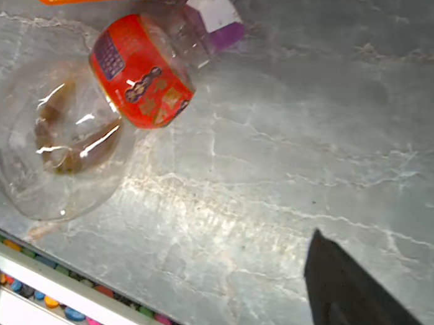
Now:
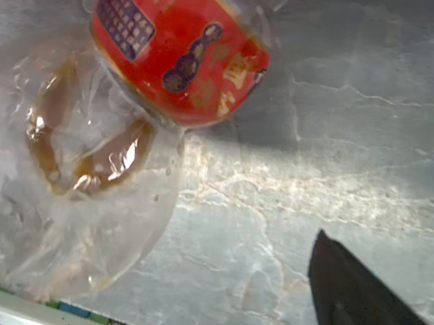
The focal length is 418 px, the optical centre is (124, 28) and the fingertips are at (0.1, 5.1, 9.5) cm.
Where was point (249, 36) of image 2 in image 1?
[179, 78]
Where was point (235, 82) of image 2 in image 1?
[168, 104]
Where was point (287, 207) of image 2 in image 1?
[200, 200]
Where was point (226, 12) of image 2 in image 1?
[167, 62]
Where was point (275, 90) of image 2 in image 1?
[202, 119]
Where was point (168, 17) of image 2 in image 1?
[133, 58]
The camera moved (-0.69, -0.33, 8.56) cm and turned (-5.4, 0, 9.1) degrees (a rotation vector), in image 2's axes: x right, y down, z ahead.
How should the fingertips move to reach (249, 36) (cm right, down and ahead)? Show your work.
In image 1: (179, 78)
Lens distortion: small
Without the rotation = (179, 78) rotated by (5.4, 0, -9.1) degrees = (183, 29)
Shift in x = 183 - 249 = -66 px
Pixels from centre = 183 - 124 = 59 px
Depth = (focal length · move right - pixels from centre · move ahead) / shift = (418 · (-0.69) - 59 · 8.56) / (-66) = (-288.42 - 505.04) / (-66) = -793.46 / (-66) = 12.0 cm
Right of the camera = (x - centre x) · depth / focal length = (249 - 124) · 12.0 / 418 = 3.6 cm
Down from the camera = (y - centre y) · depth / focal length = (36 - 28) · 12.0 / 418 = 0.2 cm
Offset = (right, down, depth) - fingertips = (3.6, 0.2, 12.0) - (0.1, 5.1, 9.5) = (3.5, -4.9, 2.5) cm
Between the fingers? no
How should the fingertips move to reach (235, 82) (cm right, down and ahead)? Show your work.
In image 1: (168, 104)
Lens distortion: small
Without the rotation = (168, 104) rotated by (5.4, 0, -9.1) degrees = (176, 56)
Shift in x = 176 - 235 = -59 px
Pixels from centre = 176 - 124 = 52 px
Depth = (focal length · move right - pixels from centre · move ahead) / shift = (418 · (-0.69) - 52 · 8.56) / (-59) = (-288.42 - 445.12) / (-59) = -733.54 / (-59) = 12.4 cm
Right of the camera = (x - centre x) · depth / focal length = (235 - 124) · 12.4 / 418 = 3.3 cm
Down from the camera = (y - centre y) · depth / focal length = (82 - 28) · 12.4 / 418 = 1.6 cm
Offset = (right, down, depth) - fingertips = (3.3, 1.6, 12.4) - (0.1, 5.1, 9.5) = (3.2, -3.5, 2.9) cm
Between the fingers? no
